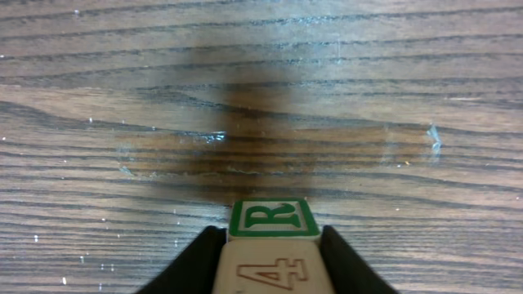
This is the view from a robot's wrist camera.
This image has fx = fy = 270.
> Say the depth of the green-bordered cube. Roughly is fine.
approximately 4in
